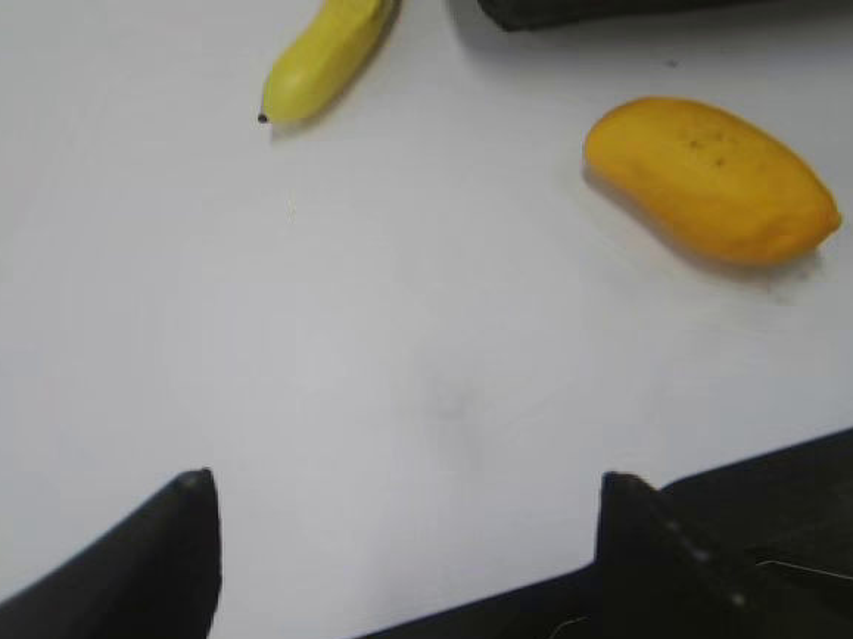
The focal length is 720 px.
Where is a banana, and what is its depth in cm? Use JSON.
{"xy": [323, 61], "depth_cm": 43.0}
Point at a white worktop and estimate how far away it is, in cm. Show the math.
Position in the image: (361, 370)
Endpoints: (390, 37), (390, 623)
Size in the image = 623 - 37 = 586 px
Physical size ≈ 35.8 cm
Depth = focal length · physical size / size in the image = 720 · 35.8 / 586 = 44.0 cm
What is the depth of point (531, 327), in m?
0.409
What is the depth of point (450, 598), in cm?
36.0
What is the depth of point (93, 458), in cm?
39.0
